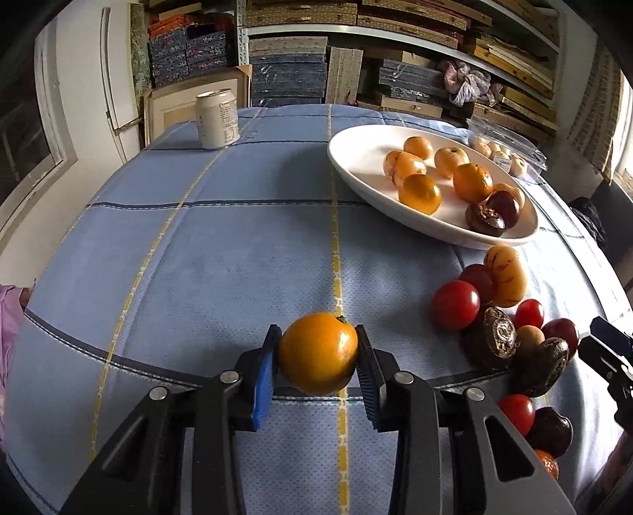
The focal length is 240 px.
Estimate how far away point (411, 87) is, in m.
0.94
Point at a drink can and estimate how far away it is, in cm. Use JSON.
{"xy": [216, 108], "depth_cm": 26.3}
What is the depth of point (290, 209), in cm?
21.4
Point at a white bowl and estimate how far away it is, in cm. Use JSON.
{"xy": [357, 151], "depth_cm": 26.9}
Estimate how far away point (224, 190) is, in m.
0.23
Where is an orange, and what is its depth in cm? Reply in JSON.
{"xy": [319, 346], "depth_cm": 9.3}
